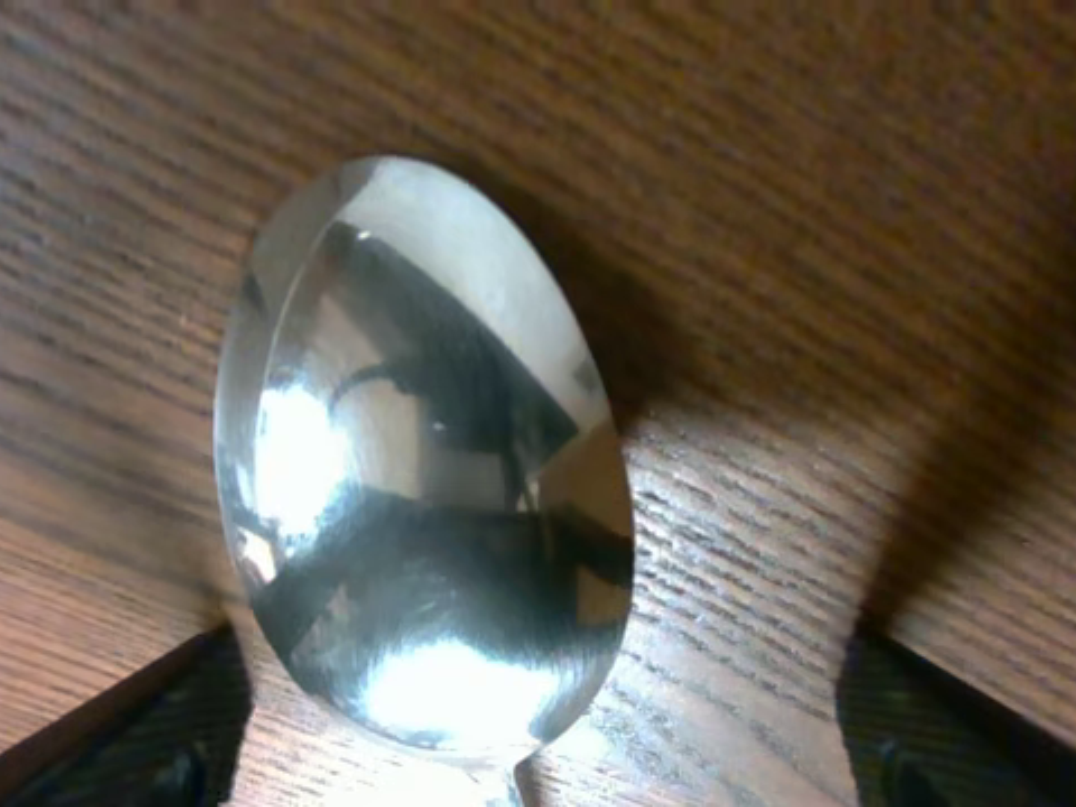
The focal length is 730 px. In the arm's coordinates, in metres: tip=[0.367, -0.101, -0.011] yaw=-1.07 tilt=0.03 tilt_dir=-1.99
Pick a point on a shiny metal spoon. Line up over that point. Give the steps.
Shiny metal spoon: pixel (422, 489)
Where the gripper would land: (532, 667)
Error right in the picture: about -0.011 m
Error up in the picture: about 0.034 m
Picture right, in the arm's axes = (cos(yaw), sin(yaw)) = (cos(-1.07), sin(-1.07)) = (0.480, -0.877)
Picture up, in the arm's axes = (-sin(yaw), cos(yaw)) = (0.877, 0.480)
Move = error right * picture right + error up * picture up = -0.011 * (0.480, -0.877) + 0.034 * (0.877, 0.480) = (0.025, 0.026) m
New position = tip + move = (0.367, -0.101) + (0.025, 0.026) = (0.392, -0.075) m
Distance to move = sqrt(0.025^2 + 0.026^2) = 0.036 m
Already lined up (within 0.02 m)? 0.036 >= 0.02, so no
